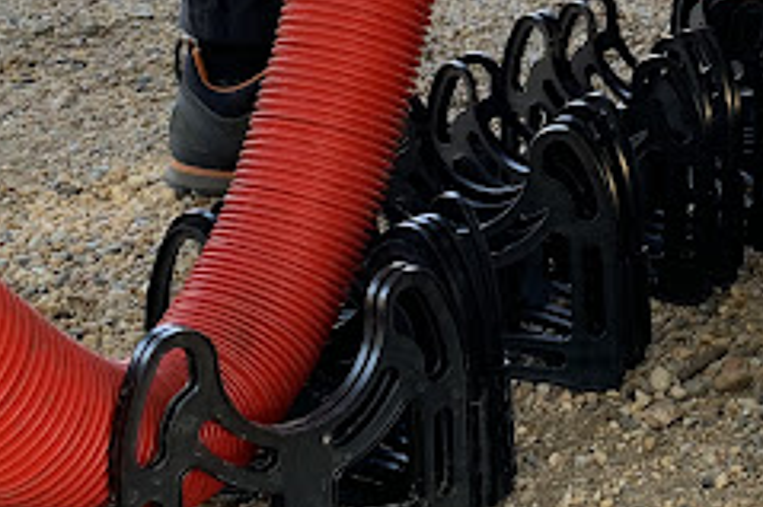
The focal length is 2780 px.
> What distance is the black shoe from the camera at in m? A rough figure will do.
2.4
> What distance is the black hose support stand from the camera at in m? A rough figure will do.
1.8
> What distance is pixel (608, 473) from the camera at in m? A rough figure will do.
1.9
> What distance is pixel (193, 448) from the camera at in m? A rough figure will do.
1.7
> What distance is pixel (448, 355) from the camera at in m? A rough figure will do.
1.8
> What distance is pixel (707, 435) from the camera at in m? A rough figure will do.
1.9
